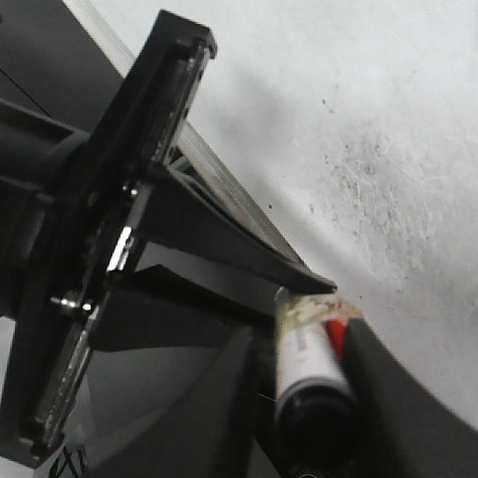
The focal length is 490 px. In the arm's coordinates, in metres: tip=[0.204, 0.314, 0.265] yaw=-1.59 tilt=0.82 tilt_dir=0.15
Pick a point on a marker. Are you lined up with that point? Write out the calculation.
Marker: pixel (316, 413)
Where the gripper would land if it went straight down: (297, 361)
Offset right in the image ≈ 0.008 m
Offset up in the image ≈ -0.014 m
Image right, in the arm's axes = (cos(yaw), sin(yaw)) = (cos(-1.59), sin(-1.59)) = (-0.019, -1.000)
Image up, in the arm's axes = (-sin(yaw), cos(yaw)) = (1.000, -0.019)
Move = offset right · image right + offset up · image up = 0.008 · (-0.019, -1.000) + (-0.014) · (1.000, -0.019) = (-0.014, -0.008) m
New position = tip + move = (0.204, 0.314) + (-0.014, -0.008) = (0.190, 0.306) m
Length of the move = √((-0.014)² + (-0.008)²) = 0.016 m
Lined up (within 0.02 m)? 0.016 < 0.02, so yes
